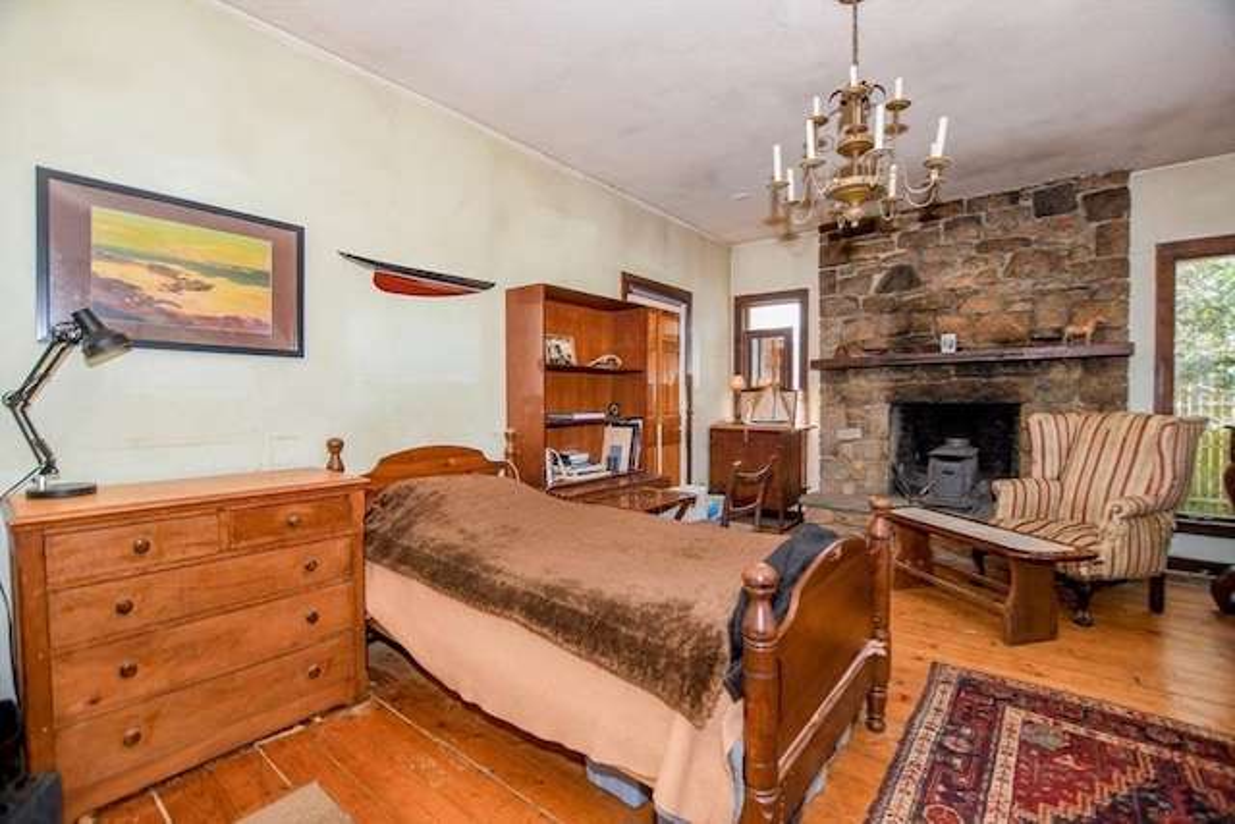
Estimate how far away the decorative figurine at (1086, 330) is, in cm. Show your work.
Opposite edges: (1062, 334), (1103, 322)
True size ≈ 31.3 cm
Size in the image = √((1103 - 1062)² + (334 - 322)²) = 43 px
Focal length ≈ 560 px
Depth = focal length × true size / size in the image = 560 × 31.3 / 43 = 407.6 cm
